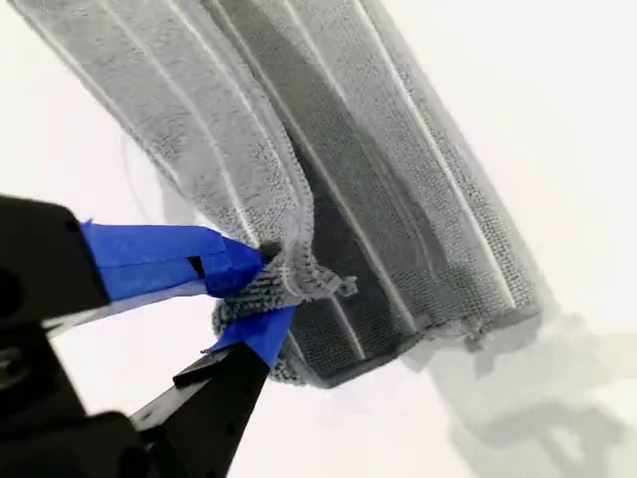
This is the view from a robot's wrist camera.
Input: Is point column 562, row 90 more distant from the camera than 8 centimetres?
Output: yes
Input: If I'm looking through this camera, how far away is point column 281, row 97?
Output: about 18.2 centimetres
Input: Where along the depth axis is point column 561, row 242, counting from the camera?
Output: about 16.0 centimetres
